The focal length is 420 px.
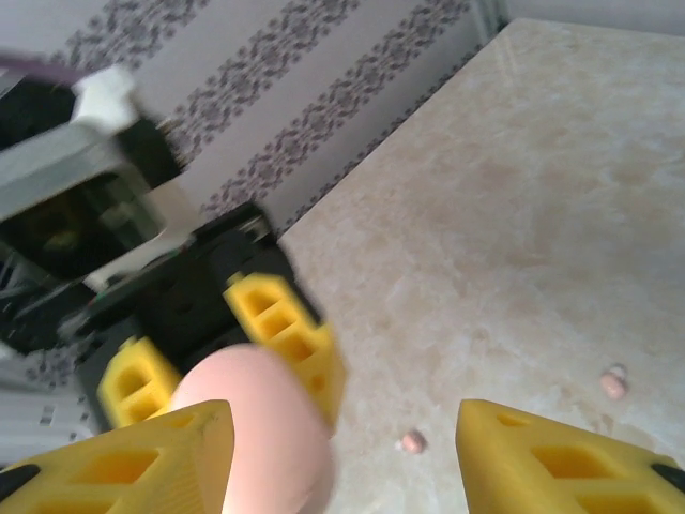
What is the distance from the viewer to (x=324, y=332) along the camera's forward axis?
15.1cm

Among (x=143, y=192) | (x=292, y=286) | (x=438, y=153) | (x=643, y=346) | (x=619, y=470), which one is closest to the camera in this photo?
(x=619, y=470)

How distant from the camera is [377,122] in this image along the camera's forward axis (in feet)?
2.494

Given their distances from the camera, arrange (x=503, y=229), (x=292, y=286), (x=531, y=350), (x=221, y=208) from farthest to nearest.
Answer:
(x=221, y=208) → (x=503, y=229) → (x=531, y=350) → (x=292, y=286)

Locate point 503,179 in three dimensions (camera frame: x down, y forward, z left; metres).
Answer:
(-0.105, 0.534, -0.205)

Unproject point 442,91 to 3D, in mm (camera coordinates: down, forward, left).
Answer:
(-283, 697, -166)

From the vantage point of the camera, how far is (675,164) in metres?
0.431

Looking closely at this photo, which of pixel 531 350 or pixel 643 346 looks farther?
pixel 531 350

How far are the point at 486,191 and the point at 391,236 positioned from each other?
0.447ft

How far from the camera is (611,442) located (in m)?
0.070

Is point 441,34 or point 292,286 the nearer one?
point 292,286

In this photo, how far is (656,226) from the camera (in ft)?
1.339

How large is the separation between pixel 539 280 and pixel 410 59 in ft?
1.571

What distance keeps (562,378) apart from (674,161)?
26.3 centimetres

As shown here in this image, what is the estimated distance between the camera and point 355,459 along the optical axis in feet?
1.426

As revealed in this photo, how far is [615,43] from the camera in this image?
22.08 inches

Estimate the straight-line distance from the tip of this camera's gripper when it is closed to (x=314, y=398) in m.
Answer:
0.046

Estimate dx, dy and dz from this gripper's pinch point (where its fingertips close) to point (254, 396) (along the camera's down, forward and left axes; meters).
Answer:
(0.005, 0.032, 0.027)

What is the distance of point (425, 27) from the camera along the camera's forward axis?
711mm

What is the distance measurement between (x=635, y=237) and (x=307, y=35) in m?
0.512

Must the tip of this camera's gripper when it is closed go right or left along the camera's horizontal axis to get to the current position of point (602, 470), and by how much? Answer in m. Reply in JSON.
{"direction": "right", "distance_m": 0.040}

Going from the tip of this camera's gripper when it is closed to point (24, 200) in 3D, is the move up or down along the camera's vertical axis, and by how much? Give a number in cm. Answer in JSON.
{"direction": "up", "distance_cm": 5.2}

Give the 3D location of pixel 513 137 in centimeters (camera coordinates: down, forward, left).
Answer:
(-16.7, 56.4, -22.9)

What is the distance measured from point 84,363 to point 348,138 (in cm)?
65.9

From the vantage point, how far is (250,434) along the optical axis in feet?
0.394

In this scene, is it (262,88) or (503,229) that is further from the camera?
(262,88)

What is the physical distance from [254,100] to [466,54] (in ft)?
1.350
